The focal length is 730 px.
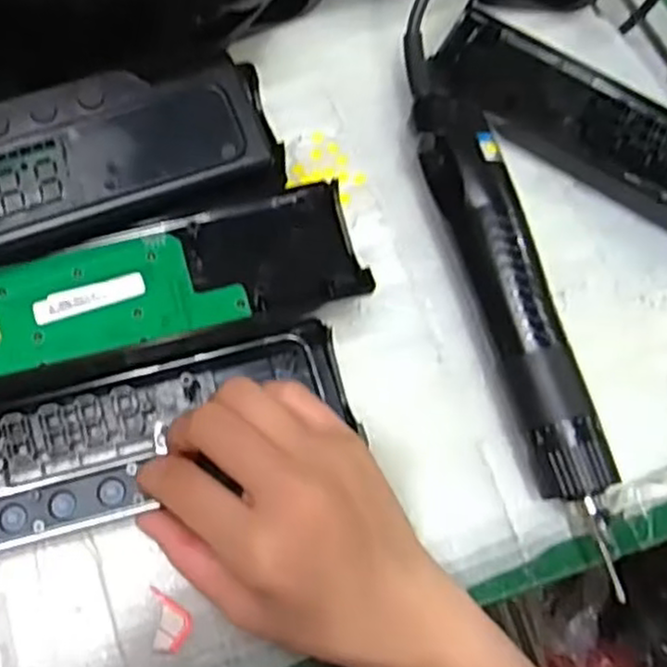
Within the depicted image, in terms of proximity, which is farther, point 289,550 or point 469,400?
point 469,400

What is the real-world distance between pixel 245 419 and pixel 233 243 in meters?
0.096

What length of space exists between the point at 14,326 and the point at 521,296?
22.9cm

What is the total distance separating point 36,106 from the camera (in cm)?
30.8

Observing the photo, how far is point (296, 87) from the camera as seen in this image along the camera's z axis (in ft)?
1.312

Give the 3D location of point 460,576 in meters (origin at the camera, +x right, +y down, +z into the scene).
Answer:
(0.054, 0.106, 0.333)

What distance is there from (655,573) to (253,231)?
0.854 m

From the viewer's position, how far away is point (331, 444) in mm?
289

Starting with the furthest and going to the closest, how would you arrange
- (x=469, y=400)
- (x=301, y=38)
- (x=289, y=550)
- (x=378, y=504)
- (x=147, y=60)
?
(x=301, y=38), (x=469, y=400), (x=147, y=60), (x=378, y=504), (x=289, y=550)

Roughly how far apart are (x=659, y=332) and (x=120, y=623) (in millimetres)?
287

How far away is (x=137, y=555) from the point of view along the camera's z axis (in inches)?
12.18

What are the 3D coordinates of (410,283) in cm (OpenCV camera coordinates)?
(3.7, -2.5, 37.2)

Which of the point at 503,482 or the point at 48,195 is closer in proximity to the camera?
the point at 48,195

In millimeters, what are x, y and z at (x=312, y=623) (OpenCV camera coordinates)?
(-9, 108, 276)

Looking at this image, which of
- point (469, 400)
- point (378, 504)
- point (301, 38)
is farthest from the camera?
point (301, 38)

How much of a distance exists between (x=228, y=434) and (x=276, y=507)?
3.3cm

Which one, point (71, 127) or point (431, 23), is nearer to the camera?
point (71, 127)

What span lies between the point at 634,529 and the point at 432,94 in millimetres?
226

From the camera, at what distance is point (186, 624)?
12.08 inches

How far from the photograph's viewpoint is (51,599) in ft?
0.988

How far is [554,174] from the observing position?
1.333 feet

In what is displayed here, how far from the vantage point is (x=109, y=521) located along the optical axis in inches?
12.24

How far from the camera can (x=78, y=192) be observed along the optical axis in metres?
0.303
